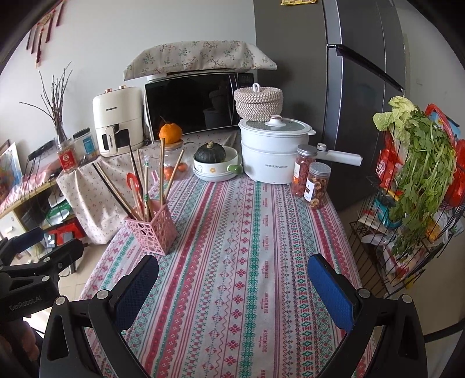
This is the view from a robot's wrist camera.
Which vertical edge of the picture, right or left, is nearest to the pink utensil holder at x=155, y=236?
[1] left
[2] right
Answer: [1]
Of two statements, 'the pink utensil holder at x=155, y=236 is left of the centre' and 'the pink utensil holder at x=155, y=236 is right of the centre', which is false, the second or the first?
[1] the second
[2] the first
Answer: [1]
